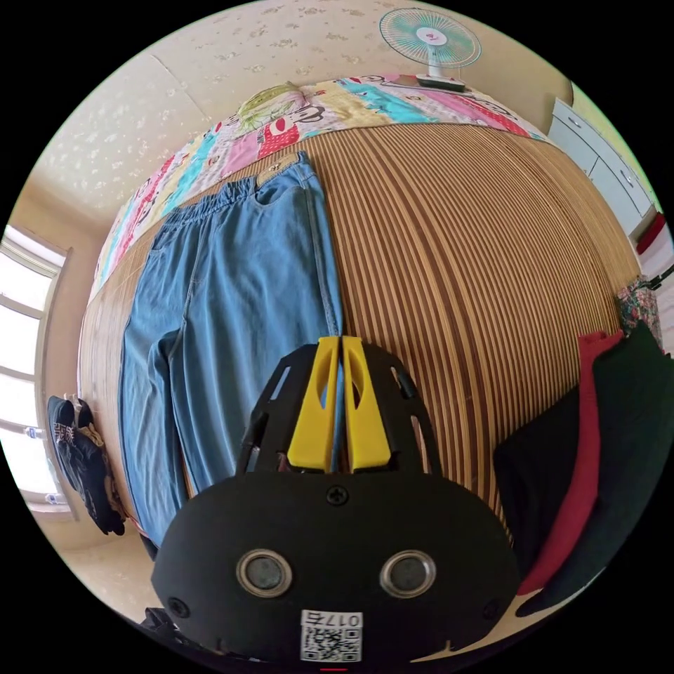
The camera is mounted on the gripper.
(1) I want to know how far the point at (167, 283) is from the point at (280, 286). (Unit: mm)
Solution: 252
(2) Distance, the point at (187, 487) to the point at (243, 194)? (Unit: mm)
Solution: 478
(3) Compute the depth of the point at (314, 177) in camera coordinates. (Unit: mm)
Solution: 217
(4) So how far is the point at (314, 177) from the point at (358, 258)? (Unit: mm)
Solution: 156
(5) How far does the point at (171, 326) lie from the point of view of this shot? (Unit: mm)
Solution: 238
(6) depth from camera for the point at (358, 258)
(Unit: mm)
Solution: 195
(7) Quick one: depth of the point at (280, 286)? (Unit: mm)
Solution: 204
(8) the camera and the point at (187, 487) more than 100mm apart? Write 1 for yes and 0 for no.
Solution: 1
